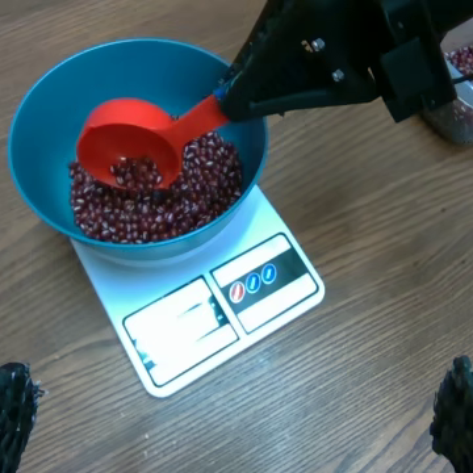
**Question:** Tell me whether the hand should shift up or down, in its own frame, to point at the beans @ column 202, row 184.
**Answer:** Down.

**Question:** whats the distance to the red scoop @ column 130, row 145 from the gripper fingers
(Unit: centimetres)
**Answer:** 20.0 centimeters.

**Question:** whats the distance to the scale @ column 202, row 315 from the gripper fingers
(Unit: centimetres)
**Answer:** 22.1 centimeters.

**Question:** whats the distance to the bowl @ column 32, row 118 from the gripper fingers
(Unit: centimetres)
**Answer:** 26.5 centimeters.

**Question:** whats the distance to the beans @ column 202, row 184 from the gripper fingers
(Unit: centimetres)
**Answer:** 23.3 centimeters.

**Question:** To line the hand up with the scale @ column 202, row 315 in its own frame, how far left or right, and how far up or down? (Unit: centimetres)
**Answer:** Left by 2.9 centimeters, down by 11.7 centimeters.

